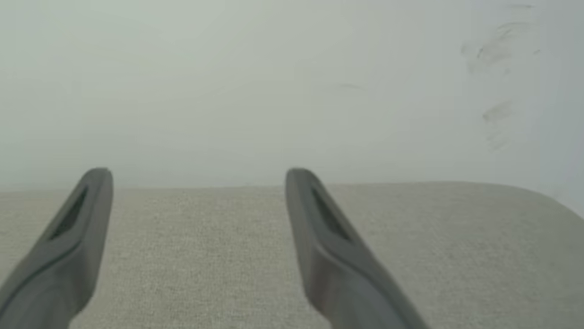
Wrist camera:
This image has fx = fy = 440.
If you stretched a string from point (519, 42) straight to point (368, 191), how long would it be? Answer: Roughly 30.3 cm.
How far away from the viewer does point (160, 282) sit? Answer: Roughly 35.3 cm.
Between point (192, 16) and point (163, 116), how far is it? Answer: Roughly 15.2 cm.
Can you tell how far point (192, 16) is from the camera? Answer: Roughly 56.8 cm.
does point (294, 57) sit closer to the lens than point (378, 171) does Answer: Yes.
How far is point (519, 42) from me, looking through this camera? Answer: Roughly 63.3 cm.
If I'm looking through this camera, how far away is point (368, 191)? Answer: Roughly 52.2 cm.
